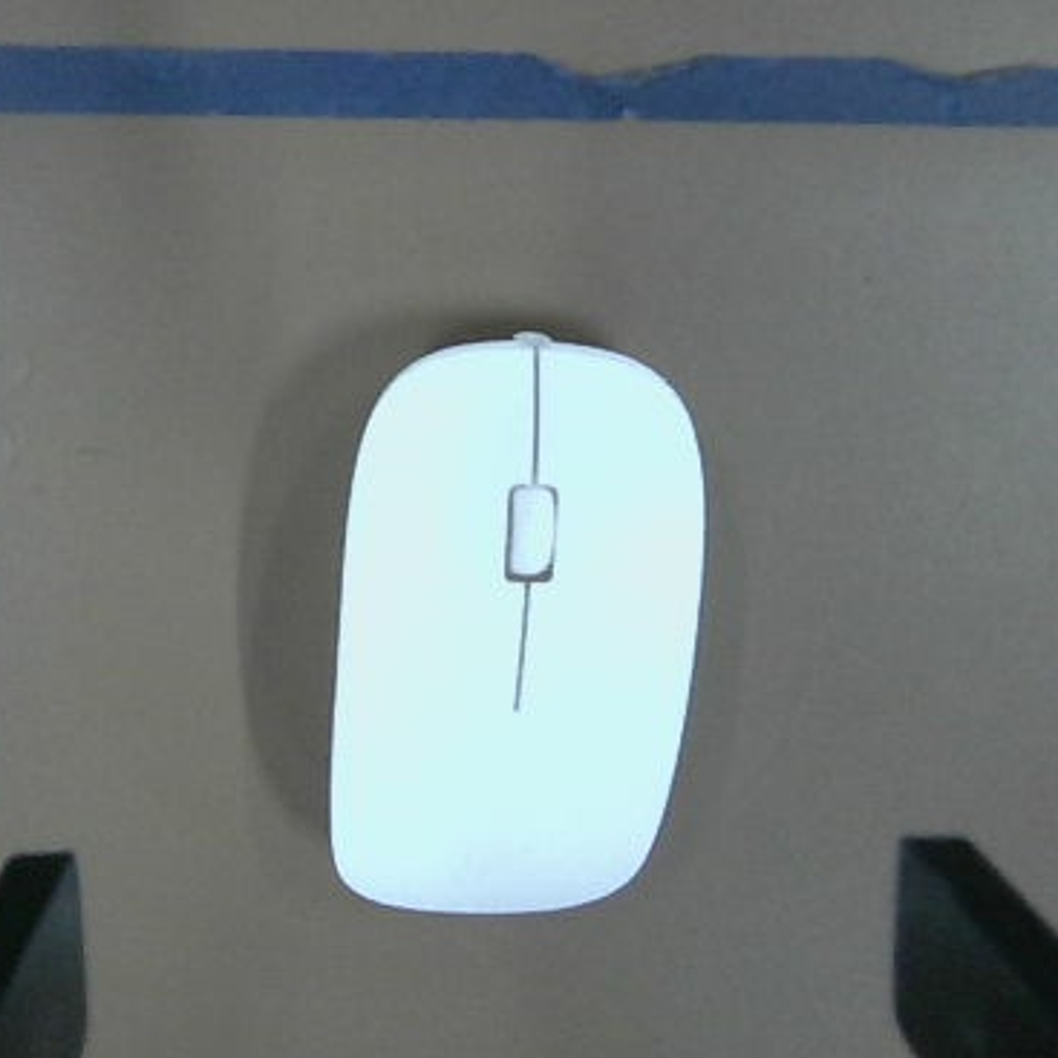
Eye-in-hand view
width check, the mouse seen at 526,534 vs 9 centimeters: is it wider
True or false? False
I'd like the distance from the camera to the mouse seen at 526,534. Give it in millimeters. 207 millimeters
